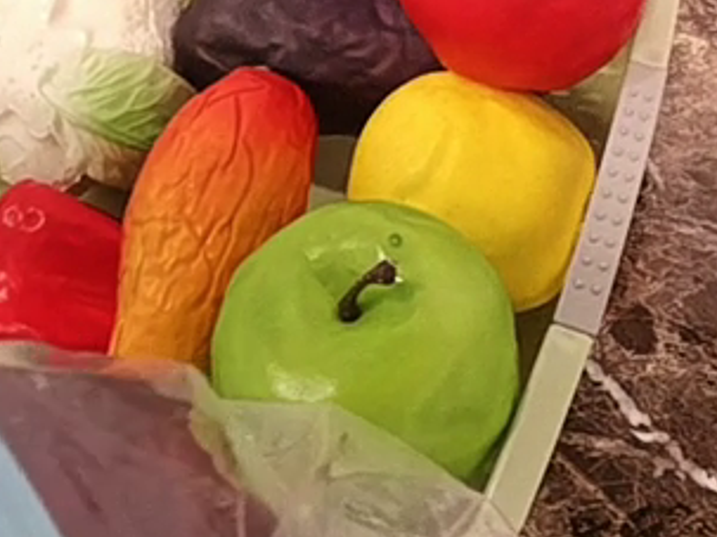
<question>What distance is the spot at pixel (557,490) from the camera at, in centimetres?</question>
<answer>25.1</answer>
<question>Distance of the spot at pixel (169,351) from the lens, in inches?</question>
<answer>8.1</answer>
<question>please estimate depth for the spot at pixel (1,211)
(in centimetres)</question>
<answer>25.7</answer>
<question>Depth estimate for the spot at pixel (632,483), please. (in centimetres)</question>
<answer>24.6</answer>
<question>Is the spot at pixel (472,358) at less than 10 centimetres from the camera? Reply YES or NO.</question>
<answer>NO</answer>
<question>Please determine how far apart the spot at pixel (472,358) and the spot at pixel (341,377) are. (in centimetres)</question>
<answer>2.8</answer>
